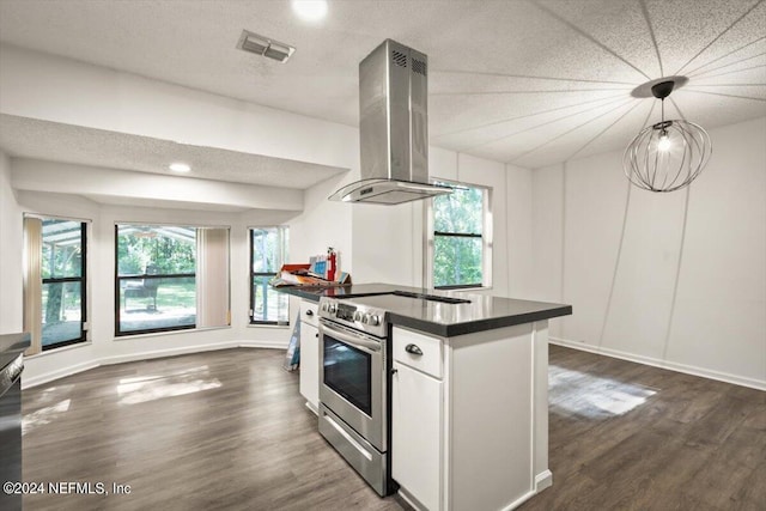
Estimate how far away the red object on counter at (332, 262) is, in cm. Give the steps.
Edge pixels: (332, 248), (332, 281)
Actual span ≈ 35.8 cm
Span in the image = 281 - 248 = 33 px
Focal length ≈ 350 px
Distance from the camera = focal length · actual span / span in the image = 350 · 35.8 / 33 = 379.7 cm
